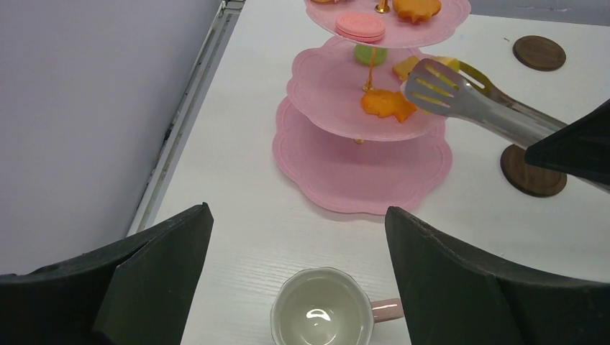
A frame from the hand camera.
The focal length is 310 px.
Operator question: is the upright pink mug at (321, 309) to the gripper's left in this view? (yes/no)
no
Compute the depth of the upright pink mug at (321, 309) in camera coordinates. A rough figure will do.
That's 289 mm.
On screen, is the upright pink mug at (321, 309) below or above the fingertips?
In the image, the upright pink mug at (321, 309) is below the fingertips.
